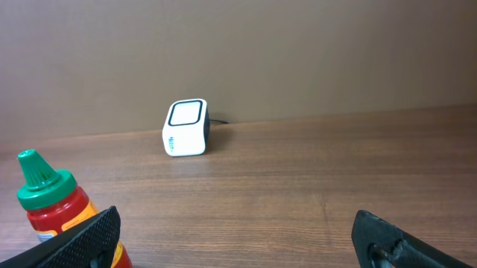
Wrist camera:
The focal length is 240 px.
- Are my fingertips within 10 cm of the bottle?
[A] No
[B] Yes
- A
